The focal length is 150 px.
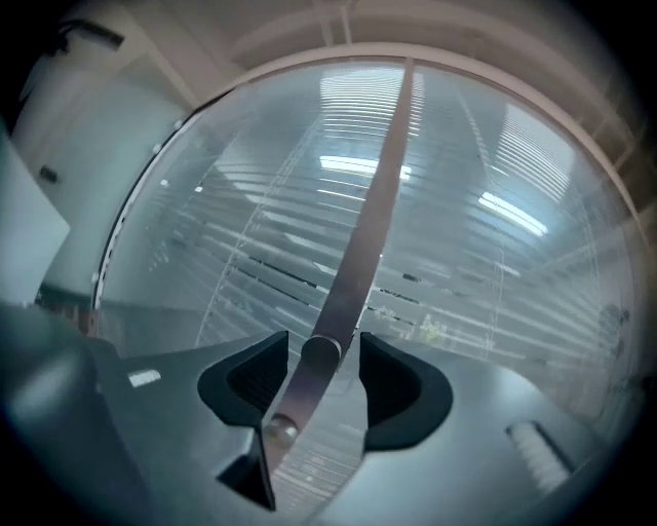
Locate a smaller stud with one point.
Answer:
[280, 430]

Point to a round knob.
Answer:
(319,353)

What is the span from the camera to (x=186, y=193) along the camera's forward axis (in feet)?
1.171
